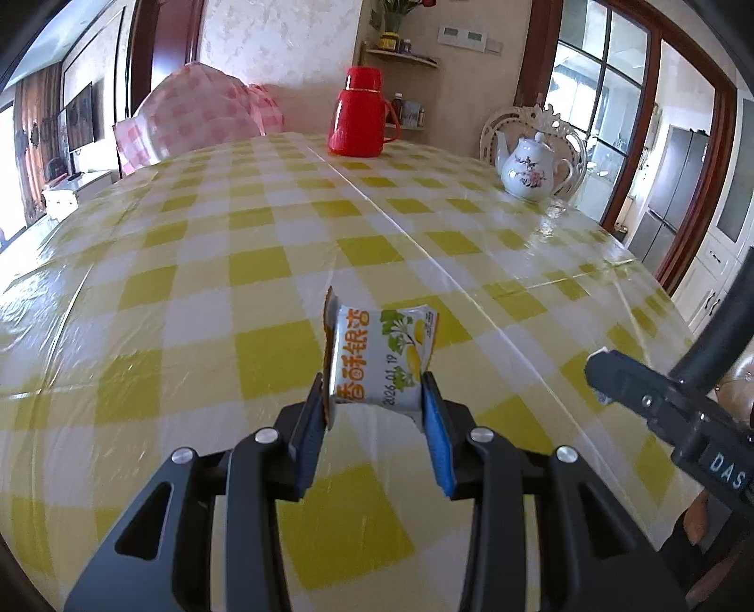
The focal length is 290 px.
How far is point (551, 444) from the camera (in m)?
0.153
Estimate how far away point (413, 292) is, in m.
0.254
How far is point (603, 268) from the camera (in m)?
0.389
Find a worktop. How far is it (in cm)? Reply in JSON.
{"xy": [198, 301], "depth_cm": 20.5}
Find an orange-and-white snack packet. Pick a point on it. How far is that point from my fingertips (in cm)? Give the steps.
Where the fingertips would meet: at (375, 385), depth ≈ 13.1 cm
Orange-and-white snack packet: at (377, 355), depth ≈ 11.0 cm
Forward = object depth - fingertip depth = 11.0 - 13.1 = -2.1 cm
Right of the fingertips ≈ 0.1 cm
Down from the fingertips ≈ -1.8 cm
Straight-line distance = sqrt(forward^2 + right^2 + down^2) = sqrt((-2.1)^2 + 0.1^2 + (-1.8)^2) = 2.8 cm
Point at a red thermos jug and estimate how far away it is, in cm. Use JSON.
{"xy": [360, 112], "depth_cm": 56.1}
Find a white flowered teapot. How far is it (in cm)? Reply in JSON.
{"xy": [529, 171], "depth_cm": 51.8}
